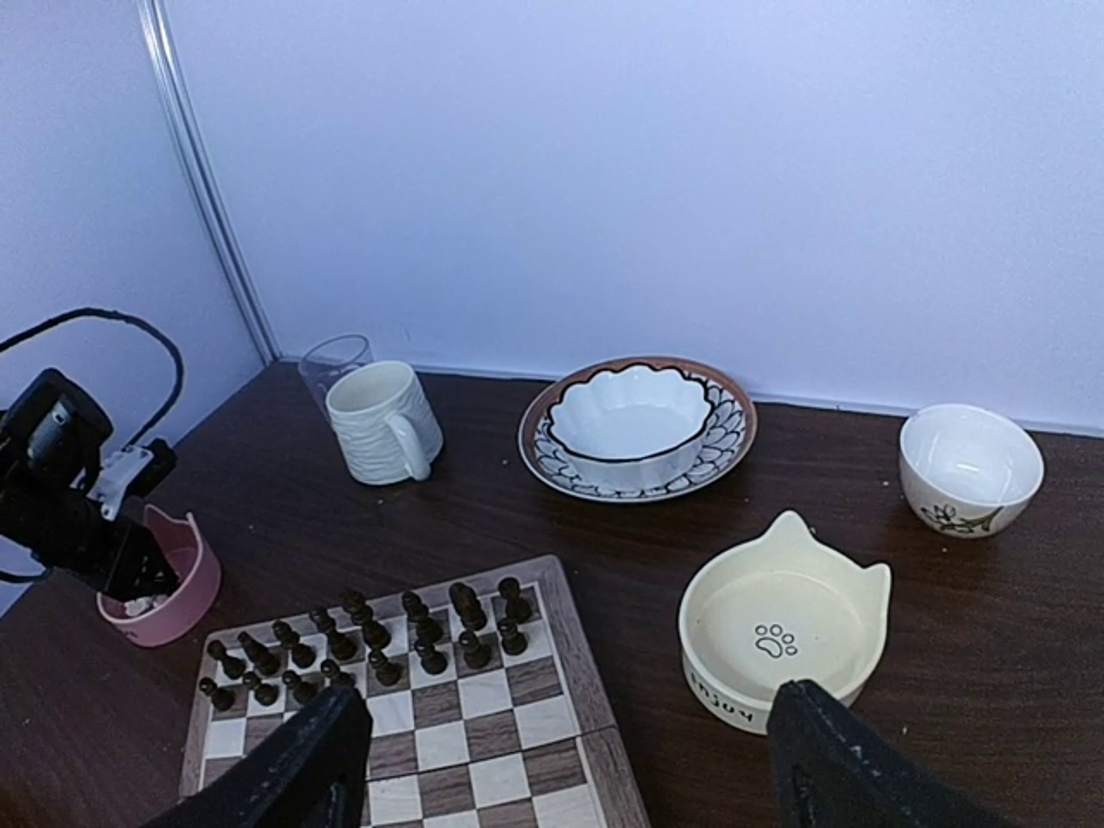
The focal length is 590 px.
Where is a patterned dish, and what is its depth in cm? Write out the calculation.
Position in the image: (730, 430)
Edges: (520, 430), (754, 430)
Apparent span = 754 - 520 = 234 px
True span ~ 20.2 cm
Depth = focal length * true span / apparent span = 590 * 20.2 / 234 = 50.9 cm
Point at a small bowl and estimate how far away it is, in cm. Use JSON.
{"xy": [972, 466], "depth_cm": 38.7}
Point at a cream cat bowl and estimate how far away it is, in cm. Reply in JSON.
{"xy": [780, 608], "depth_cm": 35.1}
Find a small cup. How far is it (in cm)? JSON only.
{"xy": [382, 414], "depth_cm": 50.3}
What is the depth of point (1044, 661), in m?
0.268
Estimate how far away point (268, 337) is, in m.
0.874
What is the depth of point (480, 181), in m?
0.577
